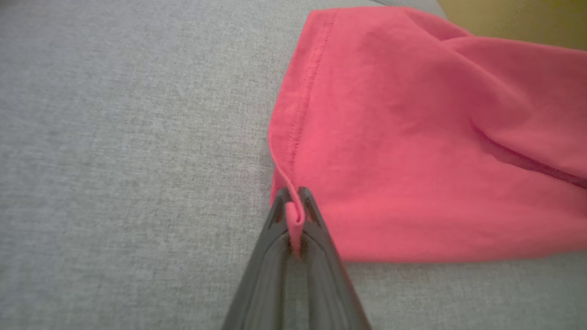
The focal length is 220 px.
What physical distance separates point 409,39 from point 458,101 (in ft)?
0.17

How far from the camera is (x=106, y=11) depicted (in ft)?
0.45

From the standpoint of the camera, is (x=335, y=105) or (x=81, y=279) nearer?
(x=81, y=279)

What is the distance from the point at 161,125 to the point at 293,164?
2.62 inches

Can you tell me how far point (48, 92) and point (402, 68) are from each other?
185 millimetres

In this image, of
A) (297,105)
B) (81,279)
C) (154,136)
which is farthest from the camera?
(297,105)

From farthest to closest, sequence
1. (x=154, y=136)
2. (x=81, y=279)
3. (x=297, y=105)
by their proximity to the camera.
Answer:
(x=297, y=105), (x=154, y=136), (x=81, y=279)

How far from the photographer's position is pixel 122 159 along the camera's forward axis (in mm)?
95

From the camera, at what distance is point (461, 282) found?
0.374ft

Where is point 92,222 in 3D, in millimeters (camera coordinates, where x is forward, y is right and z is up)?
(83, -77, -18)

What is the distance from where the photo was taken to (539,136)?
0.14m

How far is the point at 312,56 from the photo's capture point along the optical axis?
139 millimetres

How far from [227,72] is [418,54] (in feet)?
0.37

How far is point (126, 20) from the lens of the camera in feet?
0.45

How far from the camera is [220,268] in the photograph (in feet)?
0.29

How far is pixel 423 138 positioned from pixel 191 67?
150 mm

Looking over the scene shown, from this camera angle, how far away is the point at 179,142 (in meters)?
0.11

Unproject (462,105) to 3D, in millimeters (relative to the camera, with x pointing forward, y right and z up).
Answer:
(142, 110, 45)

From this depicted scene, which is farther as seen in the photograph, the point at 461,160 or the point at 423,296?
the point at 461,160

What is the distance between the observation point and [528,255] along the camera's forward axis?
126 mm

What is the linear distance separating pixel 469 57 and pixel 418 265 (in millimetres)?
133

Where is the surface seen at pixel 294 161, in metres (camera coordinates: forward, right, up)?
(0.115, 0.000, 0.007)
